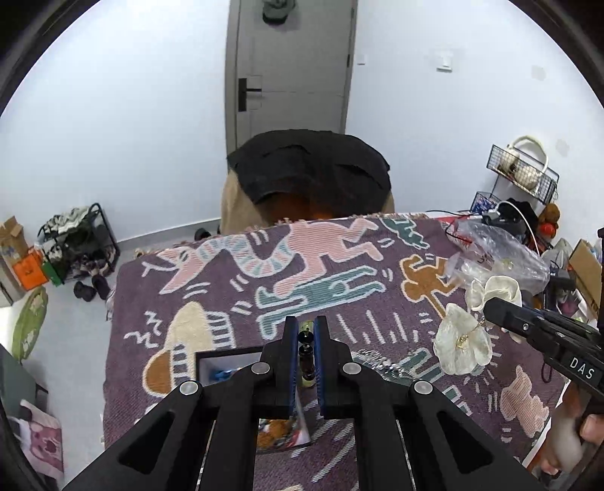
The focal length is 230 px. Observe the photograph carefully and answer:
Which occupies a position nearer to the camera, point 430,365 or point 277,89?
point 430,365

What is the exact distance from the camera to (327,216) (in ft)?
2.21

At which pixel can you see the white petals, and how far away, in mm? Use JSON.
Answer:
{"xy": [463, 348], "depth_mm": 148}

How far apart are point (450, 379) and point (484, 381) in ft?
0.24

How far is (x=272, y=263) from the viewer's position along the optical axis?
0.42m

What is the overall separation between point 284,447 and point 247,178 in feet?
1.83

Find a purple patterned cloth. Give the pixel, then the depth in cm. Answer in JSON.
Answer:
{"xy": [339, 264], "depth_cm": 43.1}

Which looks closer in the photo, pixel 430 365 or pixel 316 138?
pixel 430 365

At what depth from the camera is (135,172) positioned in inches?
46.72

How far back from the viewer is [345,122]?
1.53m

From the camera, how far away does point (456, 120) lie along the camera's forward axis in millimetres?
730

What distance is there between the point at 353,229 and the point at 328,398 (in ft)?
1.47

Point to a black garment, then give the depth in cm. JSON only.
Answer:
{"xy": [310, 170], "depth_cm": 61.3}

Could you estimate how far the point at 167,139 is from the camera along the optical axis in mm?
1166

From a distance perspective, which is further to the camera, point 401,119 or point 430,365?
point 401,119

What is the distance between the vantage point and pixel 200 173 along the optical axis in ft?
4.67

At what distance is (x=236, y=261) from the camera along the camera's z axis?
415 mm

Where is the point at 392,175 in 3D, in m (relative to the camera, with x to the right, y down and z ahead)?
(0.530, -0.527, 1.260)

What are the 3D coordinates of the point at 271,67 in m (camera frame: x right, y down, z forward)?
(-0.208, -1.253, 1.091)

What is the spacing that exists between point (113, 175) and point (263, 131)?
3.636 feet
